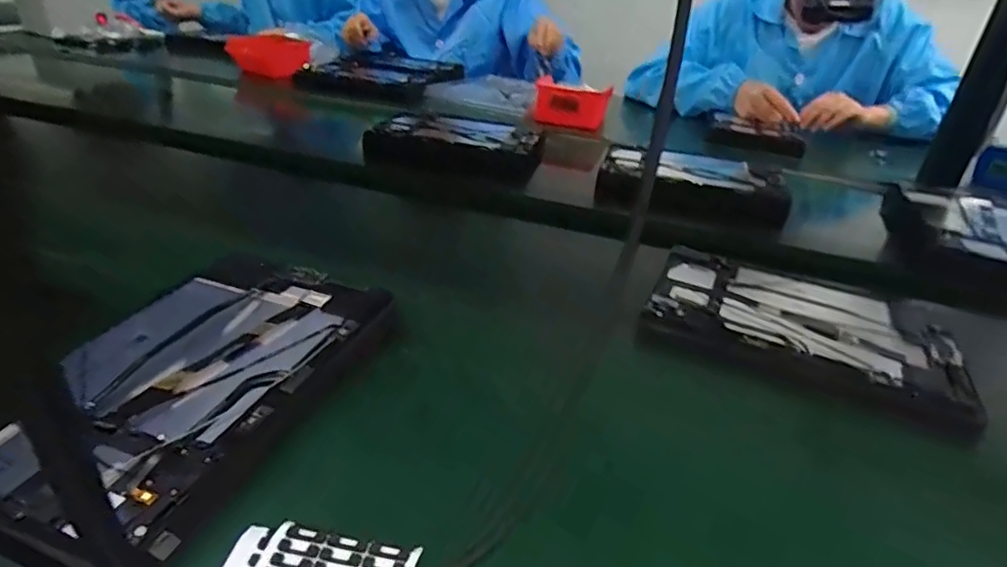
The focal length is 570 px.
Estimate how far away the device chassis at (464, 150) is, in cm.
88.2
